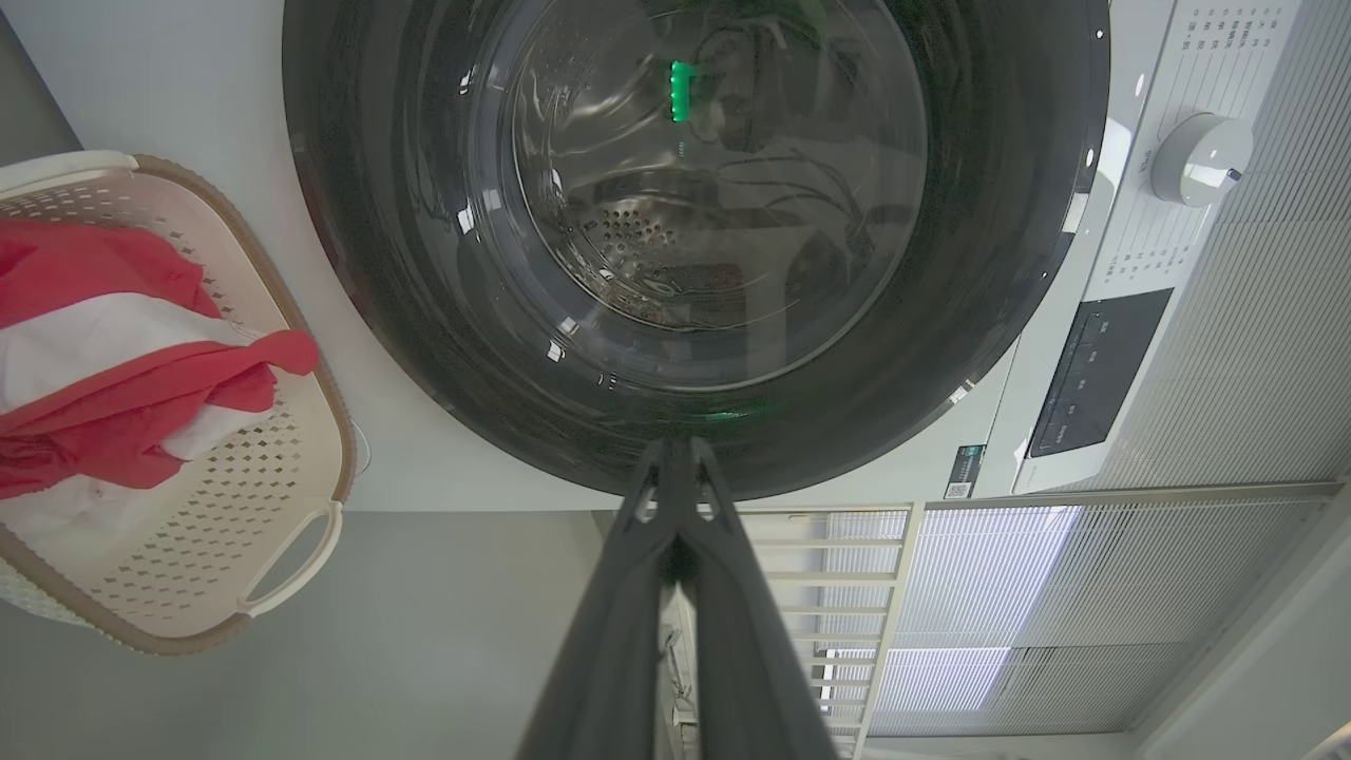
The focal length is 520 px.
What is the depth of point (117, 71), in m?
0.35
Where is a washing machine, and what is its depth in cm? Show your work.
Pixel: (799, 230)
Opposite edges: (326, 254), (1197, 254)
Apparent size = 1197 - 326 = 871 px
Real size ≈ 64.8 cm
Distance = focal length × real size / apparent size = 520 × 64.8 / 871 = 38.7 cm
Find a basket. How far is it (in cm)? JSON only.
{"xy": [162, 589], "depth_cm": 34.6}
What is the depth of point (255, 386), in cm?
33.3
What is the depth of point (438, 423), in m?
0.49
